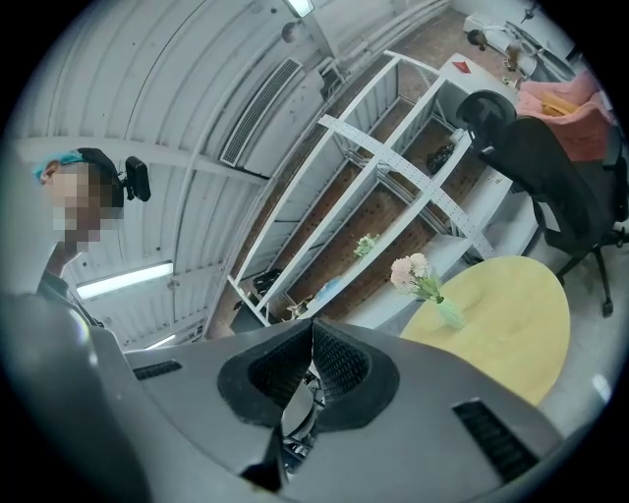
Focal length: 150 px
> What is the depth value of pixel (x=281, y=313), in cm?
The z-distance from the camera to pixel (x=281, y=313) is 226.0 cm.
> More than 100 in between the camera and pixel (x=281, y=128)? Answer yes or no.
No.
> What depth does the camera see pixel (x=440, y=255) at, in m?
The camera is separated from pixel (x=440, y=255) by 0.931 m.
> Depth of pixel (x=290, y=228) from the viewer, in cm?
The range from the camera to pixel (x=290, y=228) is 181.8 cm.
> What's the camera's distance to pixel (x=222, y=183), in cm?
The distance from the camera to pixel (x=222, y=183) is 169.0 cm.
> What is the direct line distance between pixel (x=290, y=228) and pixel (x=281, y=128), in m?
From pixel (x=290, y=228) to pixel (x=281, y=128) it is 1.177 m.
